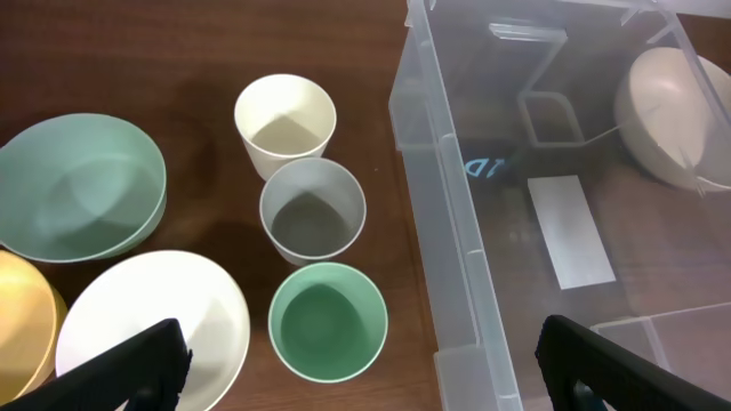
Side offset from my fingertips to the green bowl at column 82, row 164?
Maybe 9.7 inches left.
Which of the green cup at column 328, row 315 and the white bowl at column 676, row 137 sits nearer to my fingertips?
The green cup sits closer.
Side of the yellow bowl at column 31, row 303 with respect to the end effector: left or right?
That's left.
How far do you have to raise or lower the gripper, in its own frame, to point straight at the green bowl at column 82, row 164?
It's 1.4 inches down.
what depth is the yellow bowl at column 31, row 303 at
About 10.9 inches from the camera.
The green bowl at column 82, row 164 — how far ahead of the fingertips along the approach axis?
Looks like 9.1 inches.
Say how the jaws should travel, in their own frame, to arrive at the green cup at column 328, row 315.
Move 1.3 inches left, 6.0 inches down and 6.9 inches forward.
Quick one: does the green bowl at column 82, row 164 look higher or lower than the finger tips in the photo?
In the photo, the green bowl at column 82, row 164 appears higher than the finger tips.
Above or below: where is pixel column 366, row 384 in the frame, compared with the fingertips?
In the frame, pixel column 366, row 384 is below the fingertips.
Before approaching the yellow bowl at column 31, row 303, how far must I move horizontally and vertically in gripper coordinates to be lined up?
It's 9.9 inches left and 4.5 inches down.
